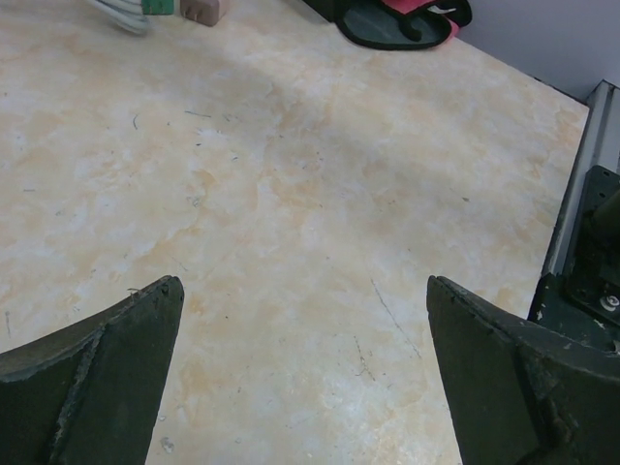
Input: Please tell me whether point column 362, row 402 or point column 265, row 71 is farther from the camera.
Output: Point column 265, row 71.
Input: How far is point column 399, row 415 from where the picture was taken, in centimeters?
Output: Around 26.9 centimeters.
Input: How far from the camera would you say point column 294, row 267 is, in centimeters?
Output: Around 31.3 centimeters.
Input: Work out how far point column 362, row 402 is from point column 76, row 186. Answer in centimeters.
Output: Around 25.8 centimeters.
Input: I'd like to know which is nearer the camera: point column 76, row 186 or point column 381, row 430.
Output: Point column 381, row 430.
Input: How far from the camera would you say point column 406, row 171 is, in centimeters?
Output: Around 40.2 centimeters.
